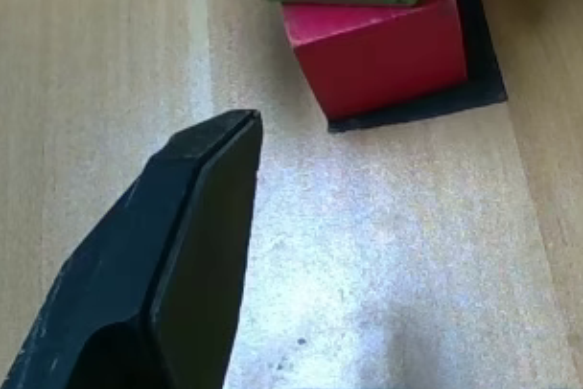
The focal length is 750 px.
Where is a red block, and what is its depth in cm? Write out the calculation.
Position in the image: (371, 58)
Edges: (303, 72), (455, 7)
Size in the image = √((455 − 303)² + (72 − 7)²) = 165 px
Physical size ≈ 3.8 cm
Depth = focal length × physical size / size in the image = 750 × 3.8 / 165 = 17.3 cm
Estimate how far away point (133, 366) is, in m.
0.079
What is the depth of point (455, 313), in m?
0.171
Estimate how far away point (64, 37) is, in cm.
22.4
